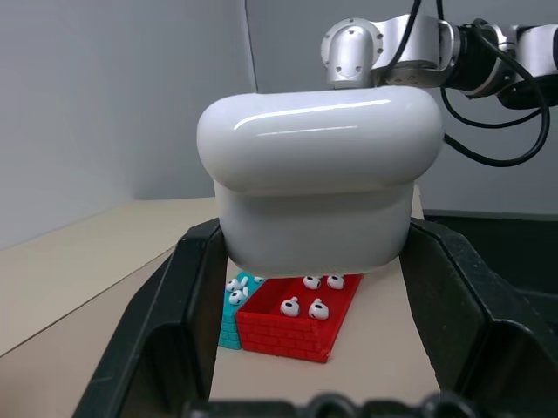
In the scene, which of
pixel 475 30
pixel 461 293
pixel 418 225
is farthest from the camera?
pixel 475 30

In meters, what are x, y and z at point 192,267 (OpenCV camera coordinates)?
(-0.018, 0.012, 0.071)

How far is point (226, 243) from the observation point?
92 mm

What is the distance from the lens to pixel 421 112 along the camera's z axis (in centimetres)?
6.8

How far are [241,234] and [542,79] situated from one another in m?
0.369

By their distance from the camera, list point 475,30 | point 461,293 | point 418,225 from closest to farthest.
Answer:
point 461,293
point 418,225
point 475,30

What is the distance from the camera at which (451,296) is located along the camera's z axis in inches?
2.60

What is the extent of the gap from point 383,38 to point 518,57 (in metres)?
0.135

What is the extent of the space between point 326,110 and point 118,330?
5.7cm

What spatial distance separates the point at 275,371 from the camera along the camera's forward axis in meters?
0.244

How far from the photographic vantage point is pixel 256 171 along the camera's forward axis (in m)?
0.069

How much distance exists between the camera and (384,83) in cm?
33.9

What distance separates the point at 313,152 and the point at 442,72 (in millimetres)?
327

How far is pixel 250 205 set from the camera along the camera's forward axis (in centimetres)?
7.9

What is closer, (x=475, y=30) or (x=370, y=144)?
(x=370, y=144)

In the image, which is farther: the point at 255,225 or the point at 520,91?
the point at 520,91

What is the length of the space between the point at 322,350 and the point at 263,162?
0.706ft

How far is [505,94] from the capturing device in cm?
35.0

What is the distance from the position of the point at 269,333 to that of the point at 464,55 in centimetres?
31.8

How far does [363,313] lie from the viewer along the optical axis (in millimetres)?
302

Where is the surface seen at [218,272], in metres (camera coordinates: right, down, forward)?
(-0.015, 0.015, 0.086)

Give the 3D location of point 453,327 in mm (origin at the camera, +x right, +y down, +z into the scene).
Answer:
(33, 22, 65)

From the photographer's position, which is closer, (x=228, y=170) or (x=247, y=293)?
(x=228, y=170)
